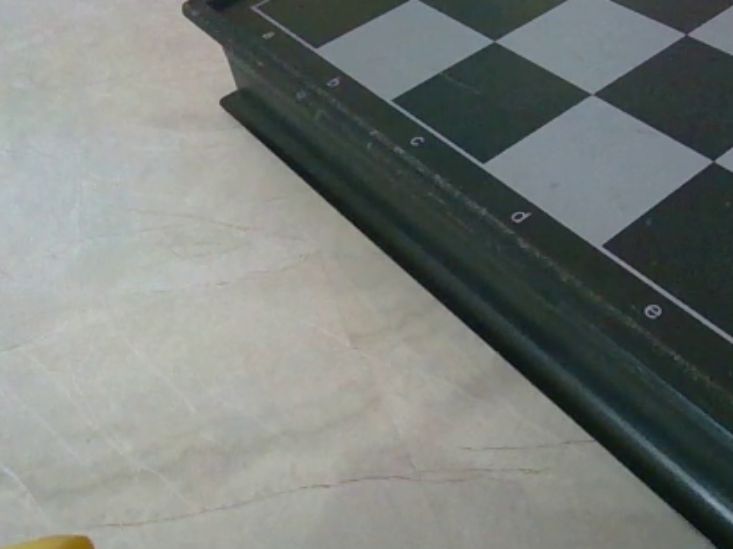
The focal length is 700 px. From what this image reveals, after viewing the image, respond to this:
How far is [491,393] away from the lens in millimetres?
180

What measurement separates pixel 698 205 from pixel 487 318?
0.062m

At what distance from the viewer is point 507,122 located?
0.613 feet

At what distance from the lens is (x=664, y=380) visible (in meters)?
0.135

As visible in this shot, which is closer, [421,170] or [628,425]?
[628,425]

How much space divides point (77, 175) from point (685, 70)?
0.213m

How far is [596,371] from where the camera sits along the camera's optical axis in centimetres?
16.1

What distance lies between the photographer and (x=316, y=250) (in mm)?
225

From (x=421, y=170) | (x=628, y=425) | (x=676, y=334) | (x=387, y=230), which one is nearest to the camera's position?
(x=676, y=334)

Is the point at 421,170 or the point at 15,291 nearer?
the point at 421,170

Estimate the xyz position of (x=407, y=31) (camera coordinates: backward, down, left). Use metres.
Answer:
(-0.224, -0.077, -0.013)

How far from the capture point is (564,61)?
0.201 metres

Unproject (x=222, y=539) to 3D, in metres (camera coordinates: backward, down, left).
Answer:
(-0.168, 0.063, 0.034)

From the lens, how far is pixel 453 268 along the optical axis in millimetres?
198

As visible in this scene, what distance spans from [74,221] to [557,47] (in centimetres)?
17.2

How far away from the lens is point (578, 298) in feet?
0.492

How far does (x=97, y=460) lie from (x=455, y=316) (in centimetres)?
10.3

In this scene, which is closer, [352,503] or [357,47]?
[352,503]

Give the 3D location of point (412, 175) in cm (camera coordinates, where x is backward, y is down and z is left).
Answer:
(-18.3, -2.6, -1.2)

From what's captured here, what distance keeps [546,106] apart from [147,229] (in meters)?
0.138

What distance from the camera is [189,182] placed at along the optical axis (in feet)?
0.848

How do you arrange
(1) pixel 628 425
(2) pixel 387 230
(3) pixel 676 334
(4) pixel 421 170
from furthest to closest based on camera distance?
1. (2) pixel 387 230
2. (4) pixel 421 170
3. (1) pixel 628 425
4. (3) pixel 676 334

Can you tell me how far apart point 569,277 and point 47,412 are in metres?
0.148
